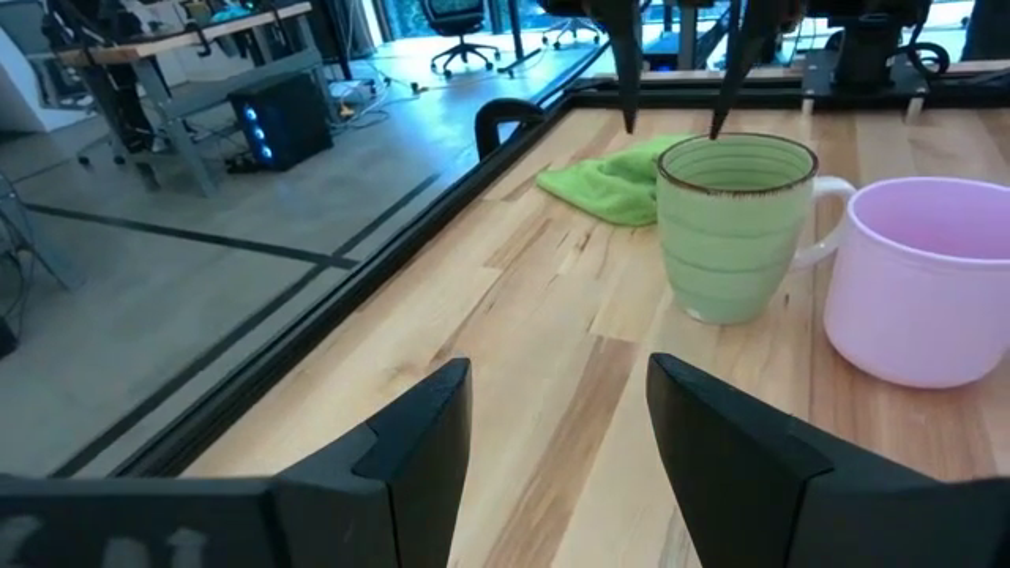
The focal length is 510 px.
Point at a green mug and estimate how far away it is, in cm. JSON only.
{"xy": [742, 223], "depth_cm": 28.0}
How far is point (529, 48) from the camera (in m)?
4.833
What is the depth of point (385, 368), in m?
0.354
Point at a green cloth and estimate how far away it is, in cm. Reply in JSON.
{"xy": [608, 183], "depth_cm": 47.6}
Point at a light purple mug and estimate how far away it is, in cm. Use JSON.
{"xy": [917, 308], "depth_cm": 24.4}
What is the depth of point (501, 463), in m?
0.279
